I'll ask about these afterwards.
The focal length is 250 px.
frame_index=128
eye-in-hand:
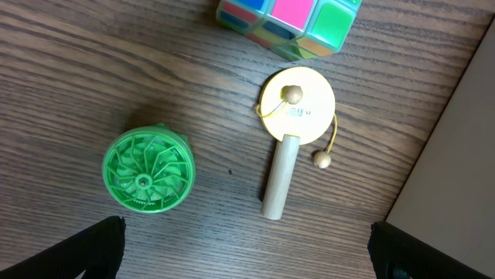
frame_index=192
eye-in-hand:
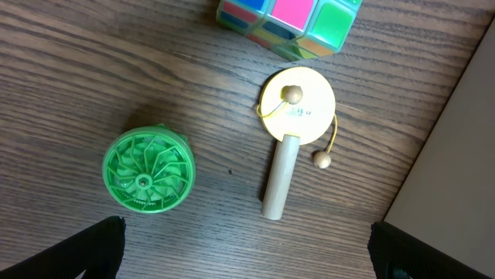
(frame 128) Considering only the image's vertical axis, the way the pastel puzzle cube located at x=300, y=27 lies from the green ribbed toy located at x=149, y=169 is up.
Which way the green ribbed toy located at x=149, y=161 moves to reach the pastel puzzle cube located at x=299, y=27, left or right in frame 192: right.
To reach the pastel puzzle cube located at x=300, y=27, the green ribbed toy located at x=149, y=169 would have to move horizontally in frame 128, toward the right.
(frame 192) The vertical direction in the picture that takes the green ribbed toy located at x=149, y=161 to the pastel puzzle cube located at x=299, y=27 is up.
